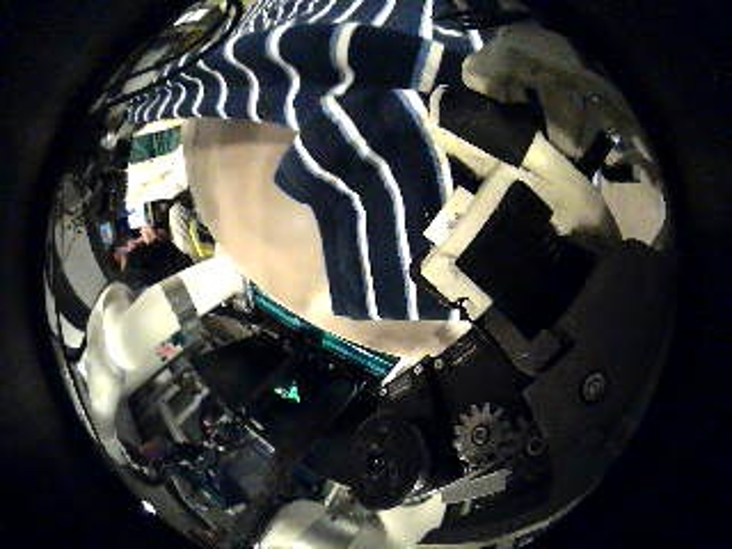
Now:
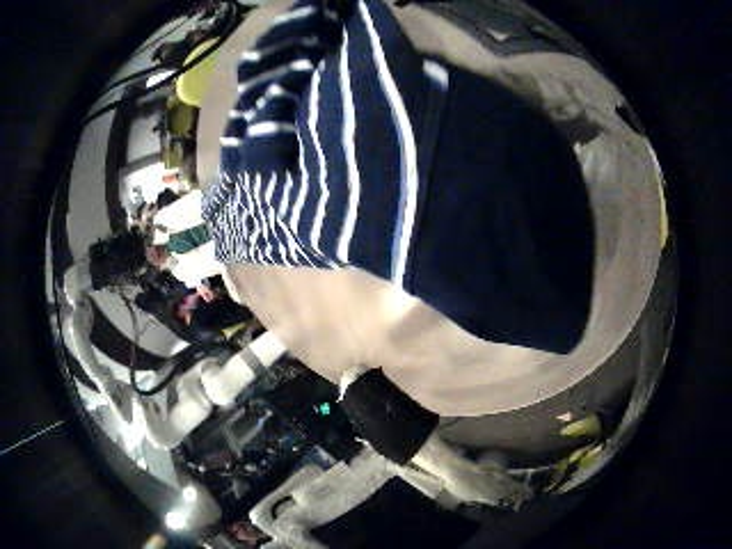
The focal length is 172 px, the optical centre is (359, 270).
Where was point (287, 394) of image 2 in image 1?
[230, 366]
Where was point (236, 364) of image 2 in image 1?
[154, 300]
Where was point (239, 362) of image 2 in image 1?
[157, 296]
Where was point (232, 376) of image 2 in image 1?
[142, 319]
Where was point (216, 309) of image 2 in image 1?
[154, 254]
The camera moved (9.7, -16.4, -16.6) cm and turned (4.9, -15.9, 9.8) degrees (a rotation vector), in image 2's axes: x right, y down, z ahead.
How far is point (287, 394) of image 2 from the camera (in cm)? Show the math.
In image 1: (230, 366)
Lens distortion: too large to triangulate
Estimated depth ≈ 47.1 cm
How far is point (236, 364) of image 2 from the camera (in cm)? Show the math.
In image 1: (154, 300)
Lens distortion: too large to triangulate
Estimated depth ≈ 40.7 cm
